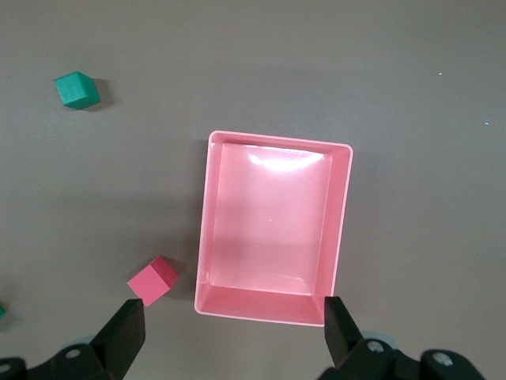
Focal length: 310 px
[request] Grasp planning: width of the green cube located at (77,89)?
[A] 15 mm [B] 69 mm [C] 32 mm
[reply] [B] 69 mm
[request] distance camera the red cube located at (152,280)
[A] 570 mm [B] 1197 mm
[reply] [A] 570 mm
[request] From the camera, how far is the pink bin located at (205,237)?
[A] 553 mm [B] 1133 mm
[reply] [A] 553 mm
